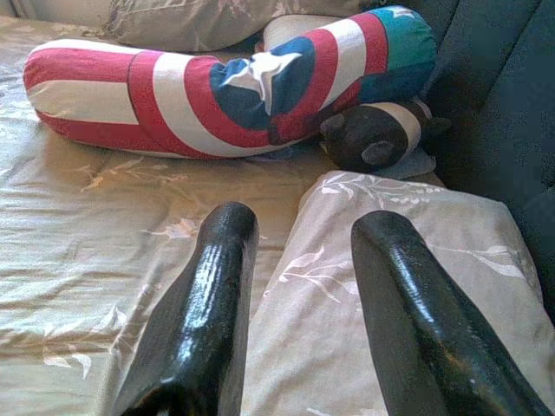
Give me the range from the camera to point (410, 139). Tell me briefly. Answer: It's roughly 25.9 in from the lens.
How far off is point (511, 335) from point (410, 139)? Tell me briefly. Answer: About 15.2 in apart.
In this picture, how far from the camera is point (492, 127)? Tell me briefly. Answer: I'd say 25.4 in.
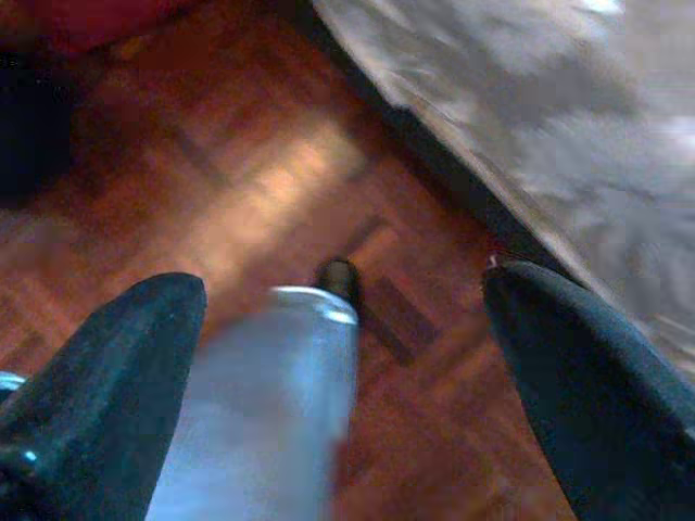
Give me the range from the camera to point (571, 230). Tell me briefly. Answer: It's roughly 13.3 in from the lens.
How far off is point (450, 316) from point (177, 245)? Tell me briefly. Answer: About 16.0 in apart.
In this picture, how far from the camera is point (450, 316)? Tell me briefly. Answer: I'd say 24.5 in.
